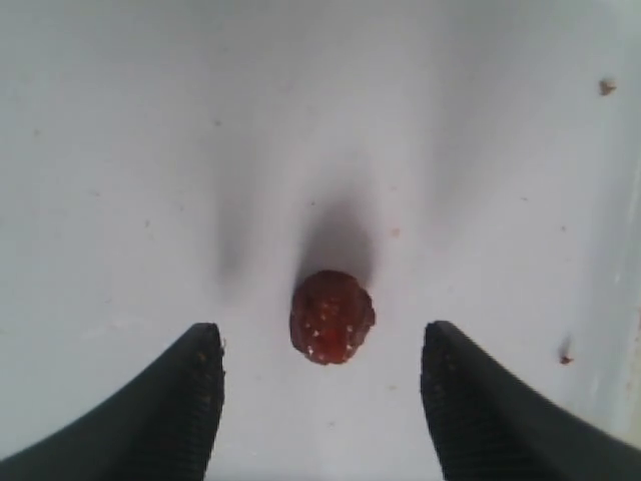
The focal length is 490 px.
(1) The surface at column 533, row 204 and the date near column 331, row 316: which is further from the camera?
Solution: surface at column 533, row 204
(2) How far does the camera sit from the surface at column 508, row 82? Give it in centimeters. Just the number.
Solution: 14.1
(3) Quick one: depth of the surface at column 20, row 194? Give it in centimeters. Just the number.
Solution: 13.0
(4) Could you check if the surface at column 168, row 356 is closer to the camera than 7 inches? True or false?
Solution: true
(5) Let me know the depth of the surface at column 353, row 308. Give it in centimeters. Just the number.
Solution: 12.5
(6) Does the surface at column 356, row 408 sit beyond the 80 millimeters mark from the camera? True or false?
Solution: true
